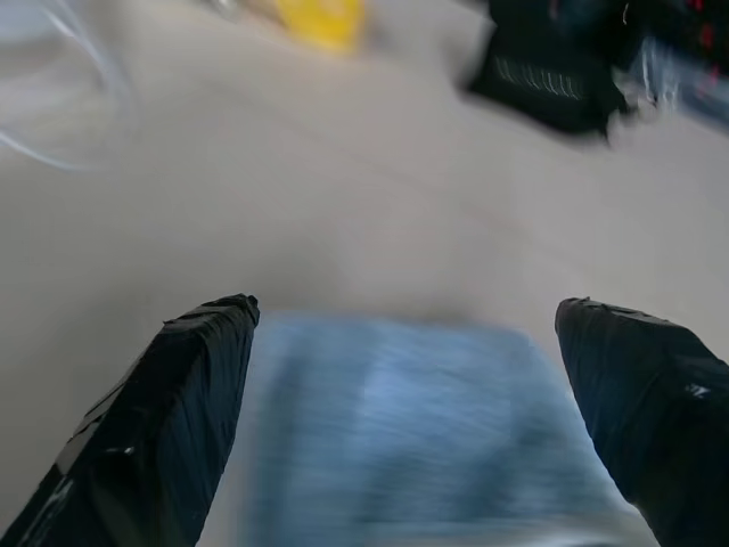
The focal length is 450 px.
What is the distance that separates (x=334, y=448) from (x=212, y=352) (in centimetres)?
9.2

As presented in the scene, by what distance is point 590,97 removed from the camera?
0.373 metres

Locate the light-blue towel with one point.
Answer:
[398, 433]

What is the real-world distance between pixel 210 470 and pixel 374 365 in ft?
0.355

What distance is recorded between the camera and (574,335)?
97 millimetres

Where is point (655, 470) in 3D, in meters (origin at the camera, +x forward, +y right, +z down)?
(0.067, 0.045, 0.030)

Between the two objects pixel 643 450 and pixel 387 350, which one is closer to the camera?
pixel 643 450

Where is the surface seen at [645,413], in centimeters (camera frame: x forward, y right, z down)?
(7.0, 4.5, 2.2)

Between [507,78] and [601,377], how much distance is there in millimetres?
342

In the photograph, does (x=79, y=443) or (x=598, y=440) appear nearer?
(x=79, y=443)

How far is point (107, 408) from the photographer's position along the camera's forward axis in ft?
0.194

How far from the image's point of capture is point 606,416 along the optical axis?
8.1 centimetres

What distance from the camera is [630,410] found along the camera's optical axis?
0.074 m

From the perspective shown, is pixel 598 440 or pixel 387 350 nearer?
pixel 598 440

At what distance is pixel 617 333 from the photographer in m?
0.079

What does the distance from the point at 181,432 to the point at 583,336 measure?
0.078m

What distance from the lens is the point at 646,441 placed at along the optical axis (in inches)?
2.73

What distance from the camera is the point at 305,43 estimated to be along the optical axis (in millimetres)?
375
